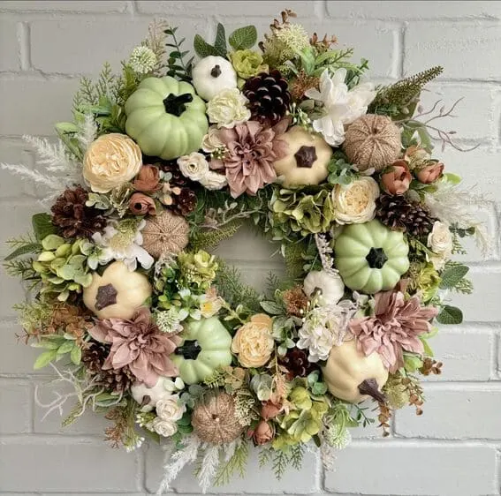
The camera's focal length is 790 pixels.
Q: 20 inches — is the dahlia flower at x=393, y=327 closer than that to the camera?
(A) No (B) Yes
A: A
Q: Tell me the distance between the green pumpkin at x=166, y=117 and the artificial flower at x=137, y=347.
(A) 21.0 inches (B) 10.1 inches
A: B
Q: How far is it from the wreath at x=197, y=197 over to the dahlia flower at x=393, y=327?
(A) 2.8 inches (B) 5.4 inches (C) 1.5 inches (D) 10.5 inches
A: D
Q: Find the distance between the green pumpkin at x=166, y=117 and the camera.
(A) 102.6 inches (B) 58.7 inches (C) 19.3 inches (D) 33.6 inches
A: D
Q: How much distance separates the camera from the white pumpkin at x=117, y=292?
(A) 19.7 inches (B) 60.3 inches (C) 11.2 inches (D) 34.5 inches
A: D
